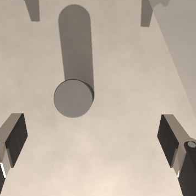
Prompt: Give the distance from the end effector fingertips to the cylinder. Tell me briefly.
Response: About 3.7 centimetres.

